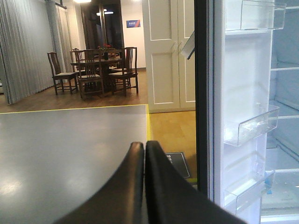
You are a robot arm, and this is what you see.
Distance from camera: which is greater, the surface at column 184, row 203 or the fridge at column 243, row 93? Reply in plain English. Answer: The fridge at column 243, row 93 is farther.
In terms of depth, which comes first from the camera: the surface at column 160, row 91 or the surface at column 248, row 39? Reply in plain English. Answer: The surface at column 248, row 39 is the nearer one.
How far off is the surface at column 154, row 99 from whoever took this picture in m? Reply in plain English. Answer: 3.83m or so.
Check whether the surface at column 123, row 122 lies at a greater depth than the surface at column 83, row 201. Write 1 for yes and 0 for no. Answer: 1
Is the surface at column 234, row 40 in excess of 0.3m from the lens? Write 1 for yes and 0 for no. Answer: 1
